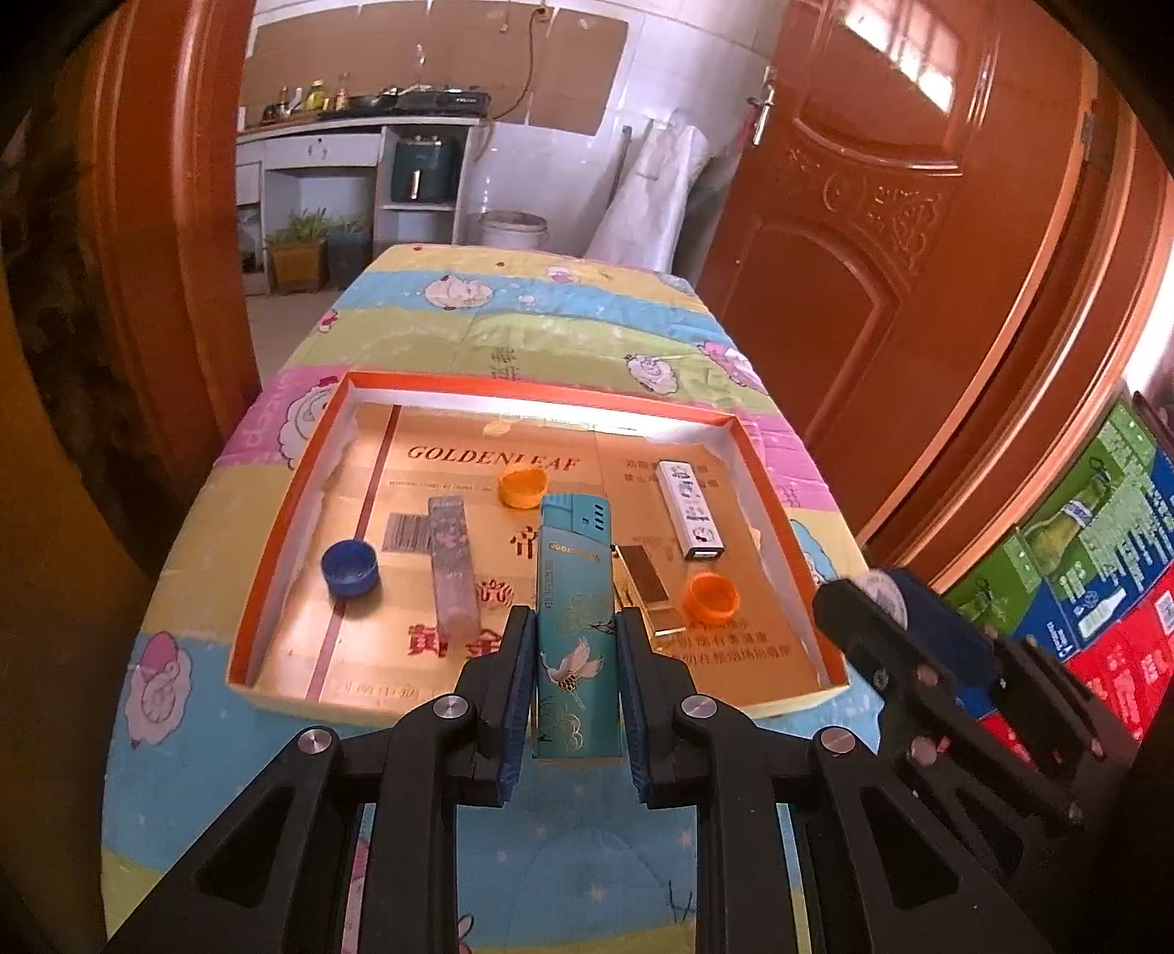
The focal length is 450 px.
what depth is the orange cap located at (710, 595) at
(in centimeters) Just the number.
24.4

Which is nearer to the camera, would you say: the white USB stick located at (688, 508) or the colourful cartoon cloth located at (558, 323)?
white USB stick

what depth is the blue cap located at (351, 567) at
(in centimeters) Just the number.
20.4

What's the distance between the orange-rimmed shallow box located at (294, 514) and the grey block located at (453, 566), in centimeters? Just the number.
9.9

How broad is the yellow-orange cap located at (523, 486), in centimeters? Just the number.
3.0

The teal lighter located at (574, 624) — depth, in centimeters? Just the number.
11.7

